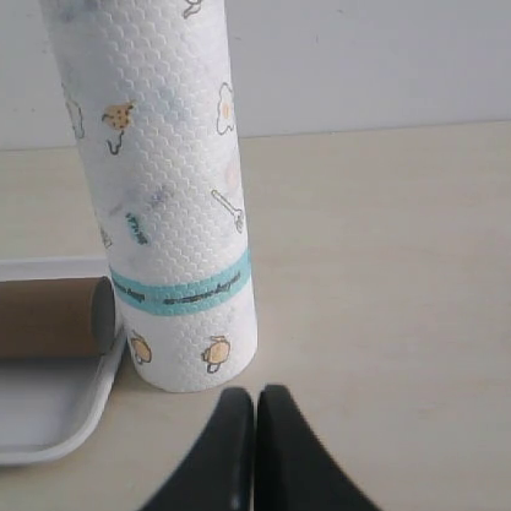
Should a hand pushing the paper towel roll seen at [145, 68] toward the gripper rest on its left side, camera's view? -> yes
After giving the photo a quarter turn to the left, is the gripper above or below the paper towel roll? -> above
